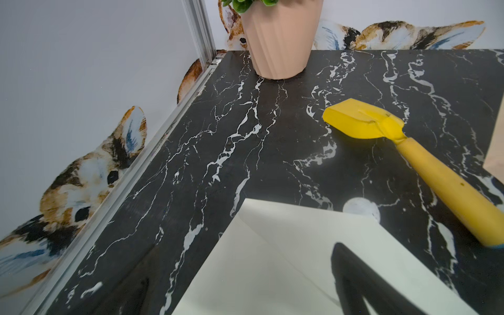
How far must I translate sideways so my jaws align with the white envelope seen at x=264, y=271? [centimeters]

Right by 1.6 cm.

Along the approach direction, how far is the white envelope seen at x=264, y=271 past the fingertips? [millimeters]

Roughly 35 mm.

